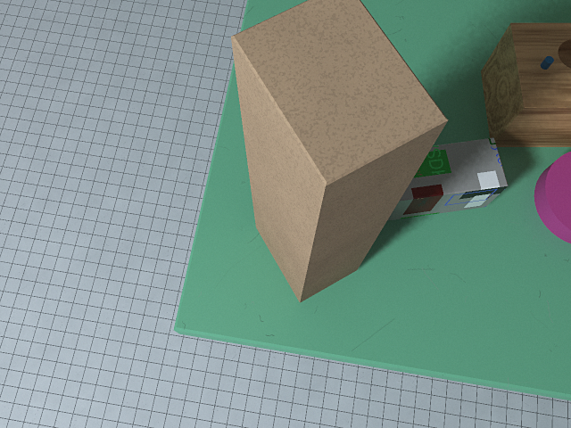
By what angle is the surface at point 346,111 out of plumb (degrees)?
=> 90
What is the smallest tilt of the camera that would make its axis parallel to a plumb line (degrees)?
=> 18
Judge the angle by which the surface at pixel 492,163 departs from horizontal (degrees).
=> 0
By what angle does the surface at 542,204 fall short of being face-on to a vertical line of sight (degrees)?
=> 90
